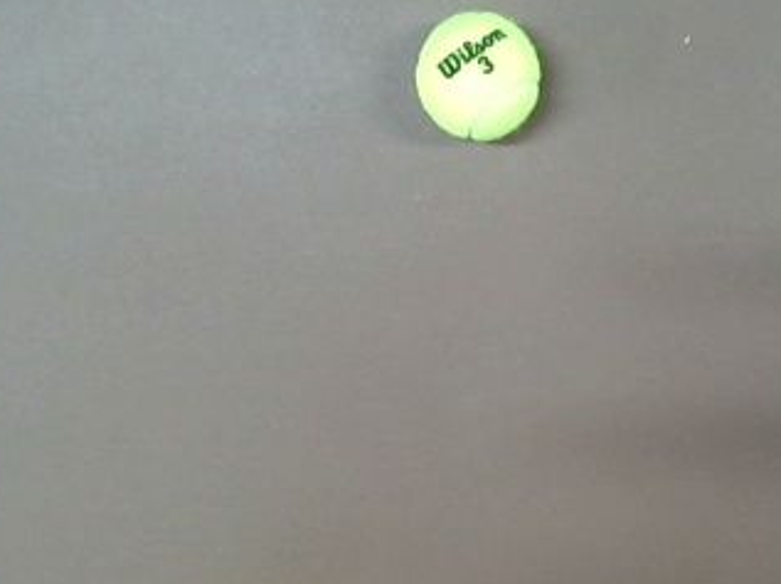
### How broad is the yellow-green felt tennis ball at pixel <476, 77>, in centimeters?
Looks like 6.9cm.

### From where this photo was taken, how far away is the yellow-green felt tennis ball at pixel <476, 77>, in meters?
Its depth is about 0.510m.

